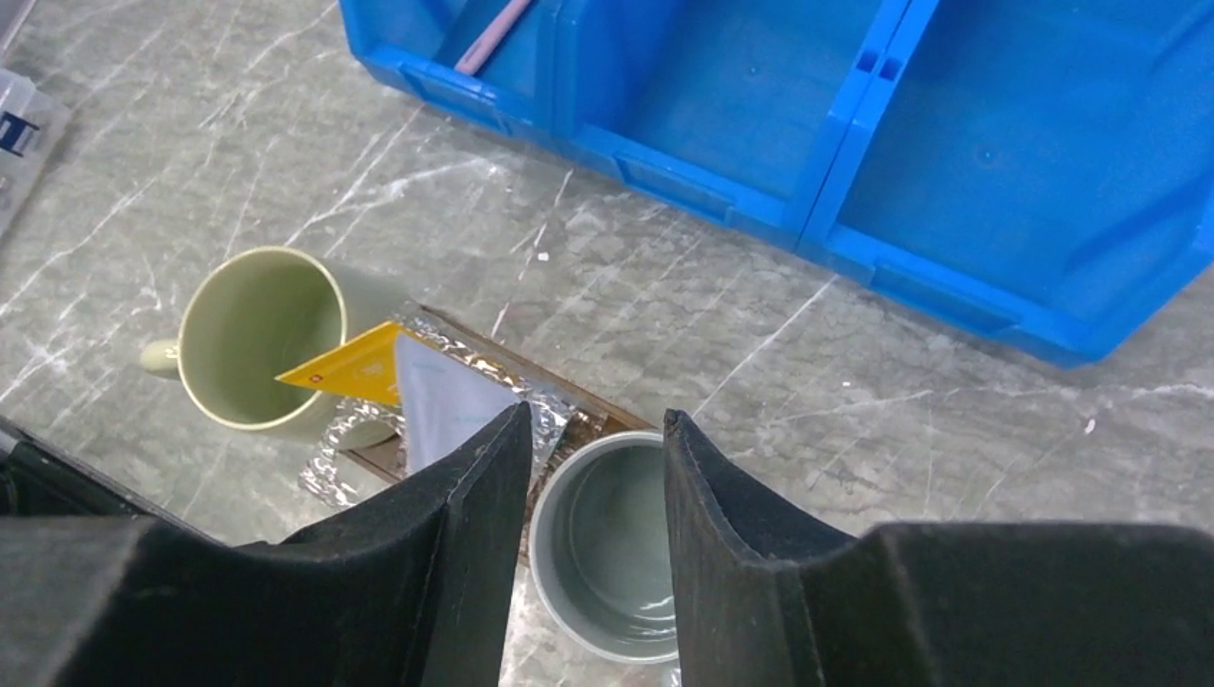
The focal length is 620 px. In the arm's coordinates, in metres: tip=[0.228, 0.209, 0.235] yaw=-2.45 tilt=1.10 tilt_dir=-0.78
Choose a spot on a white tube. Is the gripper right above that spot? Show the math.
White tube: pixel (445, 408)
Where the gripper would land: (681, 455)
Gap right in the picture ≈ -0.066 m
Gap up in the picture ≈ 0.009 m
Picture right, in the arm's axes = (cos(yaw), sin(yaw)) = (cos(-2.45), sin(-2.45)) = (-0.770, -0.638)
Picture up, in the arm's axes = (-sin(yaw), cos(yaw)) = (0.638, -0.770)
Move = gap right · picture right + gap up · picture up = -0.066 · (-0.770, -0.638) + 0.009 · (0.638, -0.770) = (0.057, 0.035) m
New position = tip + move = (0.228, 0.209) + (0.057, 0.035) = (0.285, 0.244) m
Length of the move = √(0.057² + 0.035²) = 0.067 m
Lined up (within 0.02 m)? 0.067 ≥ 0.02, so no
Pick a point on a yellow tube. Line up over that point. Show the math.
Yellow tube: pixel (358, 369)
Where the gripper would land: (681, 455)
Gap right in the picture ≈ -0.105 m
Gap up in the picture ≈ 0.025 m
Picture right, in the arm's axes = (cos(yaw), sin(yaw)) = (cos(-2.45), sin(-2.45)) = (-0.770, -0.638)
Picture up, in the arm's axes = (-sin(yaw), cos(yaw)) = (0.638, -0.770)
Move = gap right · picture right + gap up · picture up = -0.105 · (-0.770, -0.638) + 0.025 · (0.638, -0.770) = (0.097, 0.048) m
New position = tip + move = (0.228, 0.209) + (0.097, 0.048) = (0.325, 0.257) m
Length of the move = √(0.097² + 0.048²) = 0.108 m
Lined up before moving (within 0.02 m)? 0.108 ≥ 0.02, so no
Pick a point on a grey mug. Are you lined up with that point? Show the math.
Grey mug: pixel (616, 550)
Where the gripper would land: (681, 455)
Gap right in the picture ≈ -0.030 m
Gap up in the picture ≈ -0.050 m
Picture right, in the arm's axes = (cos(yaw), sin(yaw)) = (cos(-2.45), sin(-2.45)) = (-0.770, -0.638)
Picture up, in the arm's axes = (-sin(yaw), cos(yaw)) = (0.638, -0.770)
Move = gap right · picture right + gap up · picture up = -0.030 · (-0.770, -0.638) + (-0.050) · (0.638, -0.770) = (-0.009, 0.058) m
New position = tip + move = (0.228, 0.209) + (-0.009, 0.058) = (0.219, 0.267) m
Length of the move = √((-0.009)² + 0.058²) = 0.059 m
Lined up (within 0.02 m)? 0.059 ≥ 0.02, so no
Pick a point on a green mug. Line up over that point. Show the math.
Green mug: pixel (264, 337)
Where the gripper would land: (681, 455)
Gap right in the picture ≈ -0.228 m
Gap up in the picture ≈ 0.063 m
Picture right, in the arm's axes = (cos(yaw), sin(yaw)) = (cos(-2.45), sin(-2.45)) = (-0.770, -0.638)
Picture up, in the arm's axes = (-sin(yaw), cos(yaw)) = (0.638, -0.770)
Move = gap right · picture right + gap up · picture up = -0.228 · (-0.770, -0.638) + 0.063 · (0.638, -0.770) = (0.216, 0.097) m
New position = tip + move = (0.228, 0.209) + (0.216, 0.097) = (0.444, 0.306) m
Length of the move = √(0.216² + 0.097²) = 0.237 m
Lined up before moving (within 0.02 m)? 0.237 ≥ 0.02, so no
